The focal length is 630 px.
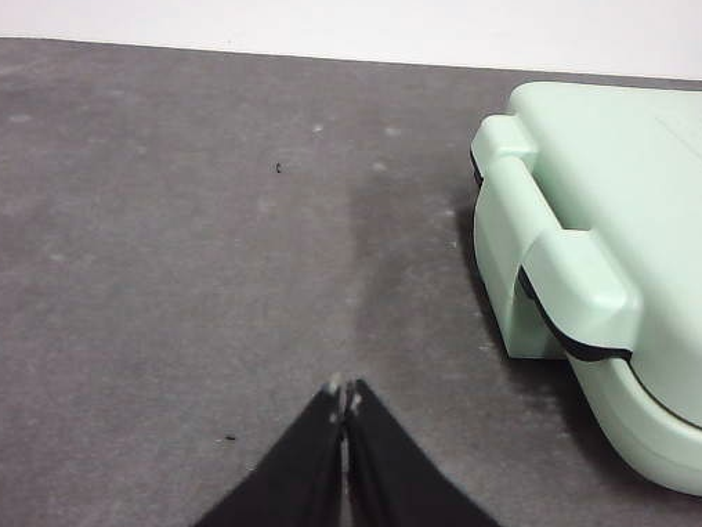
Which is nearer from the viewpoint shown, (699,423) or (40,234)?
(699,423)

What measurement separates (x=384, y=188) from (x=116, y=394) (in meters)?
0.239

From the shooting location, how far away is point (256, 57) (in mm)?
674

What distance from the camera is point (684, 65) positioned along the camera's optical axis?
2.354 ft

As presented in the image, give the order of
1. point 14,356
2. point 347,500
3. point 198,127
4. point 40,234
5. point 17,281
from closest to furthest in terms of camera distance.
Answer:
point 347,500, point 14,356, point 17,281, point 40,234, point 198,127

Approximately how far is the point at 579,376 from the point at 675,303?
62mm

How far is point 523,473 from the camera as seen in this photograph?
0.254 metres

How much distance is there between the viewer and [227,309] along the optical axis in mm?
321

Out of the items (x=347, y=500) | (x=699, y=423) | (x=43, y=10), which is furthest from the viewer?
(x=43, y=10)

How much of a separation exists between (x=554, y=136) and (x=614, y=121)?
0.043 m

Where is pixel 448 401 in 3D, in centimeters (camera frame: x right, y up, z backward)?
(4.4, -6.2, -28.2)

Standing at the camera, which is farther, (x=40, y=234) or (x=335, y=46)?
(x=335, y=46)

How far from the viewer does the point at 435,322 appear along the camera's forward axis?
0.326 m

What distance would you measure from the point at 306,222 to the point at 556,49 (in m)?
0.448

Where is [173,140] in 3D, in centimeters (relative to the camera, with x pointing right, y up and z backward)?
(-13.7, 9.5, -48.1)

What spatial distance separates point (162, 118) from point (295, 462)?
475mm

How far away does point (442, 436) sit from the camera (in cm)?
26.6

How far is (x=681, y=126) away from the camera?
33.7 cm

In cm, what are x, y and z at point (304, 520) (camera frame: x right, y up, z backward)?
(-0.6, -3.2, -8.0)

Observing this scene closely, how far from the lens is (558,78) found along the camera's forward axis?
69.2 cm

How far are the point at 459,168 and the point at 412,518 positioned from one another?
0.423 metres

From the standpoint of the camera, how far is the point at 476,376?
0.296 metres
